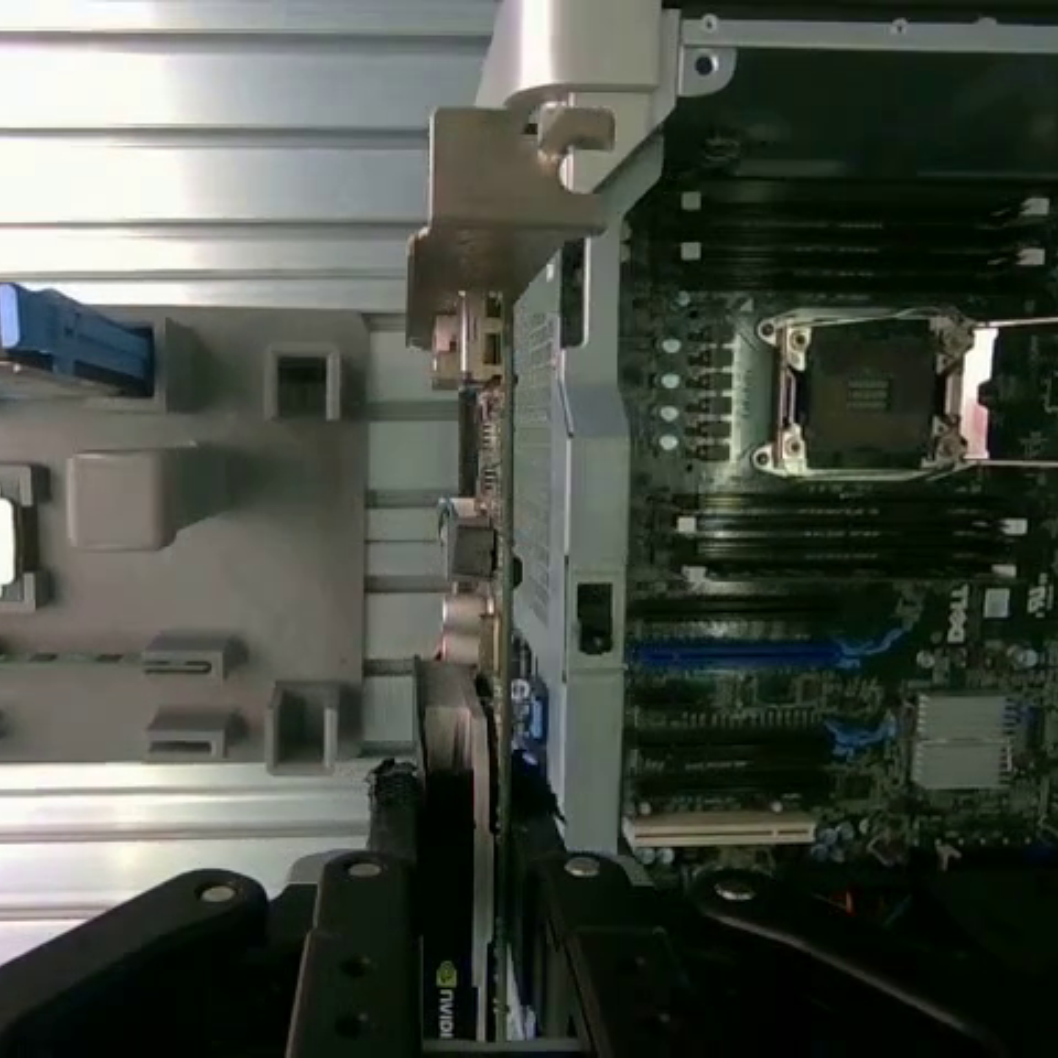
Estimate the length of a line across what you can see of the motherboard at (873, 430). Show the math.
Physical size ≈ 31.0 cm
Edge pixels: (873, 184), (873, 867)
Apparent size = 867 - 184 = 683 px
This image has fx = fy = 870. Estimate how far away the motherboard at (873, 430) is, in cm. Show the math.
Distance = focal length × physical size / apparent size = 870 × 31.0 / 683 = 39.5 cm
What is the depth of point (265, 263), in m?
0.386
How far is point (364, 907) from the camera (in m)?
0.097
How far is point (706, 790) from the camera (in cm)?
40.1
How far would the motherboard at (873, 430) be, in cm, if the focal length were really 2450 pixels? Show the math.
Distance = focal length × physical size / apparent size = 2450 × 31.0 / 683 = 111.2 cm
